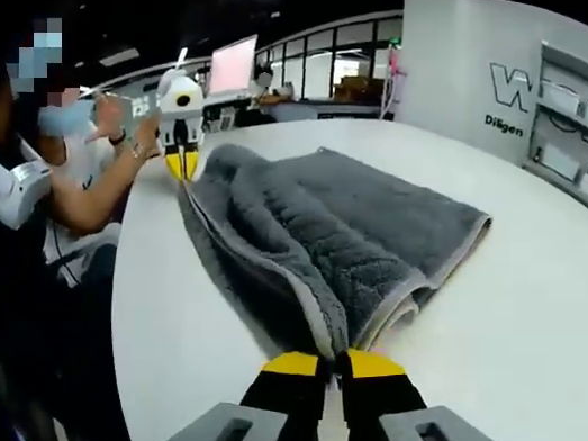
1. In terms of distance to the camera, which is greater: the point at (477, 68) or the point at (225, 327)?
point at (477, 68)
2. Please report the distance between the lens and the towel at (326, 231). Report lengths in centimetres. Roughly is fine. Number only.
18
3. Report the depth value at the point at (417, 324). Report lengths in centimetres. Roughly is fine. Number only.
13
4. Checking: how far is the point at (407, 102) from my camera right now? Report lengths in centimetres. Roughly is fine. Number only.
238
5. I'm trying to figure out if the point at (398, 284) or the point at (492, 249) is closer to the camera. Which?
point at (398, 284)
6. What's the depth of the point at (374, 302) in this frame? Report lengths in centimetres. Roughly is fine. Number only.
12
